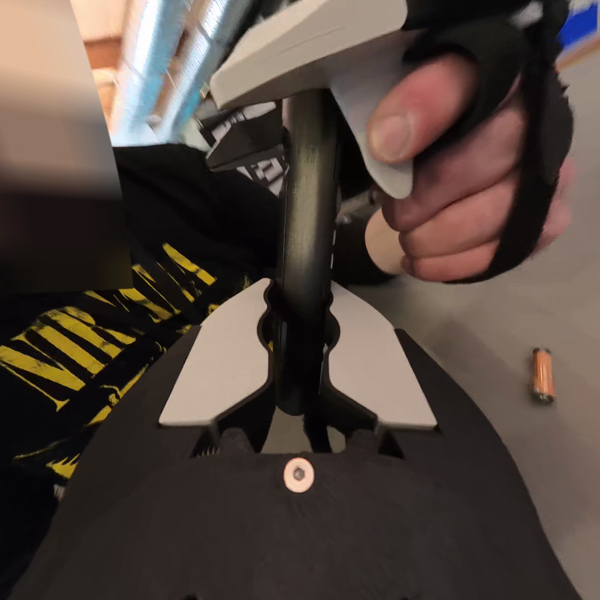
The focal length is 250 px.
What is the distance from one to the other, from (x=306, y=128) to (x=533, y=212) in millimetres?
101

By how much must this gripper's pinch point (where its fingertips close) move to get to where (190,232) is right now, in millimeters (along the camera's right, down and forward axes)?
(-140, -78, 176)

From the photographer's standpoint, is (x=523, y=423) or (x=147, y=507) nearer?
(x=147, y=507)

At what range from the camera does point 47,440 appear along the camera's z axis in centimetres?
21.7

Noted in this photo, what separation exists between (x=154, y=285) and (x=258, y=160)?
21.3 cm

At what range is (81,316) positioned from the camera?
0.248m

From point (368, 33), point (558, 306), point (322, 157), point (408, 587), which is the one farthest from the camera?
point (558, 306)

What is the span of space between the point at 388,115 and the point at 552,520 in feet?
0.702

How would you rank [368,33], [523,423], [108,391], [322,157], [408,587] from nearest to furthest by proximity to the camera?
[408,587]
[368,33]
[322,157]
[523,423]
[108,391]

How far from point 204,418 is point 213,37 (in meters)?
4.377

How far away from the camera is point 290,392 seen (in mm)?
120

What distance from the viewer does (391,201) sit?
0.410ft

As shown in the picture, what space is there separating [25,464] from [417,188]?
349 millimetres

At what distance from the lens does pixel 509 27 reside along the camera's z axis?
7.5 cm

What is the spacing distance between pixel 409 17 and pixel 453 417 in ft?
0.355

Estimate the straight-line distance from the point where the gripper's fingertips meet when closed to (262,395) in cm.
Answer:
8.3

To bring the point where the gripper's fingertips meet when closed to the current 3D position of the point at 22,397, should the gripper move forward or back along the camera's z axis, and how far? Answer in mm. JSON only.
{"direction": "forward", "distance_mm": 67}

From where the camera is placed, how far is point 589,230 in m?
0.267

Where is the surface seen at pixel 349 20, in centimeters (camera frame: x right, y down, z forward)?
(1.3, -7.4, 6.7)

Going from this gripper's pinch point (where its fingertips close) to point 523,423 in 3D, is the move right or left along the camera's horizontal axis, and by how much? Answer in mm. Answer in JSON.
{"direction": "right", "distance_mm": 155}

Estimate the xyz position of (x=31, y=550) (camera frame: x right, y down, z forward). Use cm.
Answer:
(-22.1, 20.7, 20.8)

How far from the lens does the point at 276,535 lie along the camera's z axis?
0.042 metres

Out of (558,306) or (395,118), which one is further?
(558,306)

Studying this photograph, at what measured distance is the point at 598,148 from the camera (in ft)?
1.227

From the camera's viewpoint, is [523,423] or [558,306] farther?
[558,306]

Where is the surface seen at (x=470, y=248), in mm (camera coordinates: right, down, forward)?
(82, -25, 121)

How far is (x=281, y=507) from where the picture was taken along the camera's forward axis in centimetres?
4.5
